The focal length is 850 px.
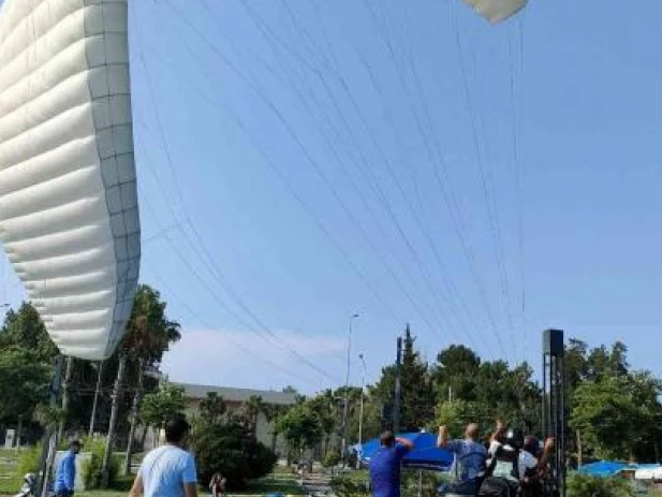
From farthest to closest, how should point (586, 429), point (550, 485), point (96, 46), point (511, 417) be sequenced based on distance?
point (511, 417)
point (586, 429)
point (550, 485)
point (96, 46)

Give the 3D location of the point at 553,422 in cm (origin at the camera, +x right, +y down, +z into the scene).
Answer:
(251, 196, 948)

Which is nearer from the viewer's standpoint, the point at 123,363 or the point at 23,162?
the point at 23,162

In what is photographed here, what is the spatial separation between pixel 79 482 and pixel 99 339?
95.2 ft

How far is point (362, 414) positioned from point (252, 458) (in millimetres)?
43183

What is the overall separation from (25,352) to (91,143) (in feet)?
135

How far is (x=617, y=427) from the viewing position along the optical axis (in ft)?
186

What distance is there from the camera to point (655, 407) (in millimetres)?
61133

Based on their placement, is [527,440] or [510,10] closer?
[527,440]

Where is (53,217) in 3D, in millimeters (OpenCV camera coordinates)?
(-2743, -307, 8484)

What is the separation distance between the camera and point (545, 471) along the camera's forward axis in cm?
904

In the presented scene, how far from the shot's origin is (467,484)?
8.75m

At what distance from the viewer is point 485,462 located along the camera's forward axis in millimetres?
9009

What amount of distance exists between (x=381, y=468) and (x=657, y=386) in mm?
60926

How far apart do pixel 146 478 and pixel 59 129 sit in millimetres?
3673

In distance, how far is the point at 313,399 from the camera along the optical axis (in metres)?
75.3

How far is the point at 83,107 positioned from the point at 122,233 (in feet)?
3.87

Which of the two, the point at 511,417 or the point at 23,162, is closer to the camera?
the point at 23,162

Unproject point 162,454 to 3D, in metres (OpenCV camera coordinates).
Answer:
(-1.17, 1.43, 5.94)

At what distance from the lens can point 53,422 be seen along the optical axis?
88.6 ft

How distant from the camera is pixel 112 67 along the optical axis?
7497 millimetres

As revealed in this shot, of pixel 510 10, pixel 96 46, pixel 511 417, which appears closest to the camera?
pixel 96 46

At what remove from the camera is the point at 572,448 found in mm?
70865
